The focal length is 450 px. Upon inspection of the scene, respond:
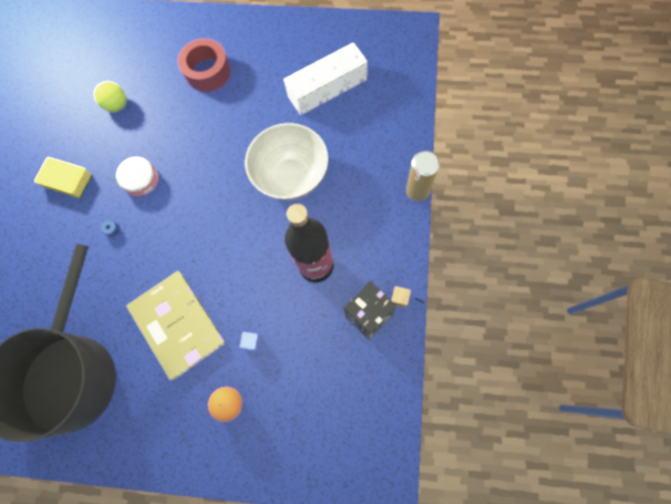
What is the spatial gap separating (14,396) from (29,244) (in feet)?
1.089

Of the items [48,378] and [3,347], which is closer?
[3,347]

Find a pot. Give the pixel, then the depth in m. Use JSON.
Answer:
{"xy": [45, 377], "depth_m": 0.922}

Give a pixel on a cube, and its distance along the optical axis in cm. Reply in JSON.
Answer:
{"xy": [250, 341], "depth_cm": 89.2}

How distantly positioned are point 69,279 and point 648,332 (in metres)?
1.498

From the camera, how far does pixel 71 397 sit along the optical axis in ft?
2.976

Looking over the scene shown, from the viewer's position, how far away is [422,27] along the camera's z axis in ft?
3.705

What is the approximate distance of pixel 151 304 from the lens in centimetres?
94.2

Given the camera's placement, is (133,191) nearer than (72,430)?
No

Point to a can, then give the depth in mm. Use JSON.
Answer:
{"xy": [136, 176], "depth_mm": 1011}

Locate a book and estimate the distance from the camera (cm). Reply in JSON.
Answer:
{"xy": [175, 325], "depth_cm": 92.6}

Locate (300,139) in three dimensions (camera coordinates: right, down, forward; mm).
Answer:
(-78, -255, 1019)

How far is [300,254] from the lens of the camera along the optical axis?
76.7 cm

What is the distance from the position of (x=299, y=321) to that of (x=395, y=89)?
23.58 inches

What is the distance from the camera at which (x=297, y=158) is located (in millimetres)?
1036

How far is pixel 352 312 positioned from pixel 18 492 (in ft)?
5.650

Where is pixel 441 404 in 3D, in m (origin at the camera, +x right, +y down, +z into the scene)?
(0.408, 0.588, 1.695)

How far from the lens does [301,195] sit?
0.947 meters

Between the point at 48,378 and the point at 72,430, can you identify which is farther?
the point at 48,378

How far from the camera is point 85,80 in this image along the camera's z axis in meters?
1.138

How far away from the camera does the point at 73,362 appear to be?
3.043ft
